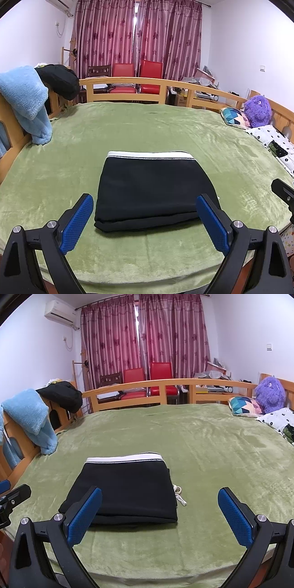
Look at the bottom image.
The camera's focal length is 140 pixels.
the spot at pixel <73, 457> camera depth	675 mm
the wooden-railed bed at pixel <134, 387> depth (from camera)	1187 mm
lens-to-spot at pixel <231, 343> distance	1552 mm
